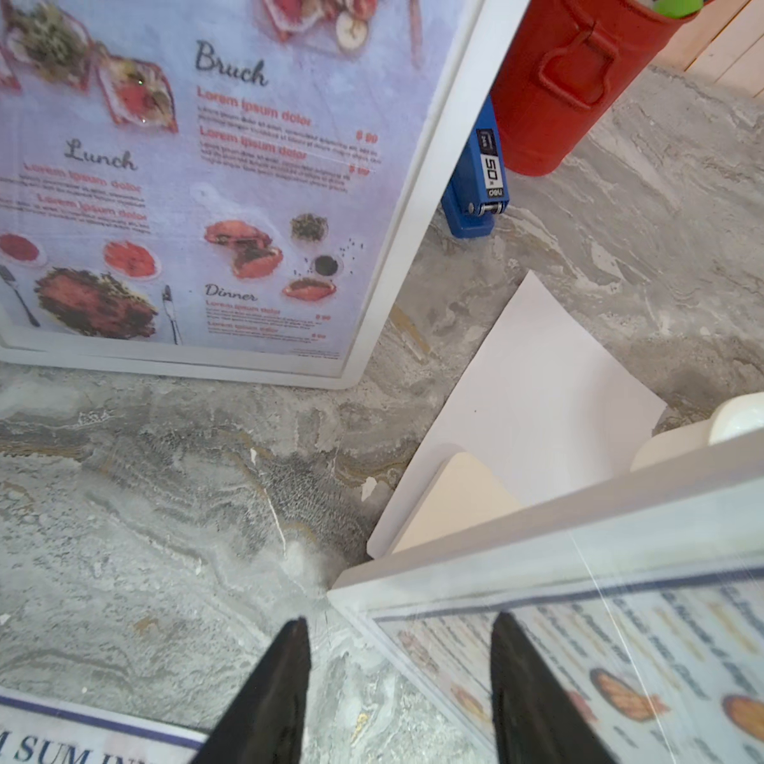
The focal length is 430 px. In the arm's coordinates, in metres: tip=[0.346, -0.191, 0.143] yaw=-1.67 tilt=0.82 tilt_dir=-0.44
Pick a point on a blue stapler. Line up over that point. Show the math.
Blue stapler: pixel (475, 192)
Going straight down, the gripper lands at: (311, 576)
Offset right in the picture ≈ 0.083 m
Offset up in the picture ≈ 0.204 m
Picture right, in the arm's axes = (cos(yaw), sin(yaw)) = (cos(-1.67), sin(-1.67)) = (-0.099, -0.995)
Picture up, in the arm's axes = (-sin(yaw), cos(yaw)) = (0.995, -0.099)
Move = offset right * picture right + offset up * picture up = 0.083 * (-0.099, -0.995) + 0.204 * (0.995, -0.099) = (0.195, -0.103) m
New position = tip + move = (0.346, -0.191) + (0.195, -0.103) = (0.541, -0.294) m
Length of the move = sqrt(0.195^2 + (-0.103)^2) = 0.221 m
Lined up to begin with (within 0.02 m)? 0.221 >= 0.02, so no
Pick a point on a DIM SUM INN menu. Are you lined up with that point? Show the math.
DIM SUM INN menu: pixel (162, 157)
Going straight down, the gripper lands at: (311, 576)
Offset right in the picture ≈ -0.065 m
Offset up in the picture ≈ 0.115 m
Picture right, in the arm's axes = (cos(yaw), sin(yaw)) = (cos(-1.67), sin(-1.67)) = (-0.099, -0.995)
Picture up, in the arm's axes = (-sin(yaw), cos(yaw)) = (0.995, -0.099)
Move = offset right * picture right + offset up * picture up = -0.065 * (-0.099, -0.995) + 0.115 * (0.995, -0.099) = (0.121, 0.053) m
New position = tip + move = (0.346, -0.191) + (0.121, 0.053) = (0.467, -0.138) m
Length of the move = sqrt(0.121^2 + 0.053^2) = 0.132 m
Lined up (within 0.02 m)? 0.132 >= 0.02, so no
